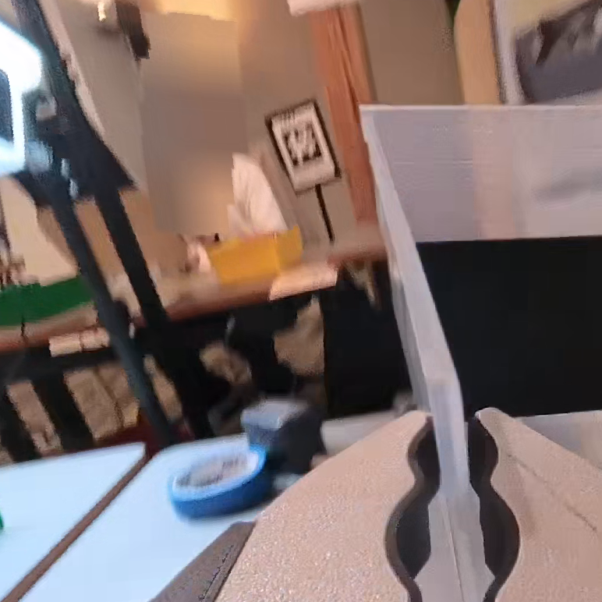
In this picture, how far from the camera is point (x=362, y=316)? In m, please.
Looking through the camera, point (x=362, y=316) is about 2.189 metres away.
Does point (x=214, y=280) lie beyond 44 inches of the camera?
Yes
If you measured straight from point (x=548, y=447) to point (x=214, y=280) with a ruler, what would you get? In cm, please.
The straight-line distance between point (x=548, y=447) and point (x=214, y=280) is 211.8 centimetres.
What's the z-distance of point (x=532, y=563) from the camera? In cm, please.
Relative to the camera, point (x=532, y=563) sits at a depth of 7.5 centimetres.
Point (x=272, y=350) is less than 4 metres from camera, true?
Yes
